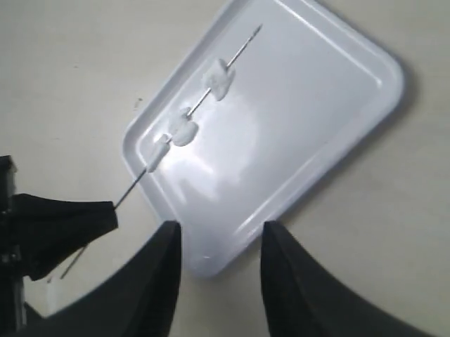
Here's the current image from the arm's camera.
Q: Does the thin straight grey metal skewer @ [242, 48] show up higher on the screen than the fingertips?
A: yes
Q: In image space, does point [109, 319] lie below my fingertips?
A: yes
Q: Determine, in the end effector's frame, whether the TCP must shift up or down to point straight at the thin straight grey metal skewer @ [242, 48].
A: up
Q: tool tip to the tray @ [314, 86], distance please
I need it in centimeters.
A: 21.5
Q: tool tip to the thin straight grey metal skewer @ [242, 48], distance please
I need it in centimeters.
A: 26.3
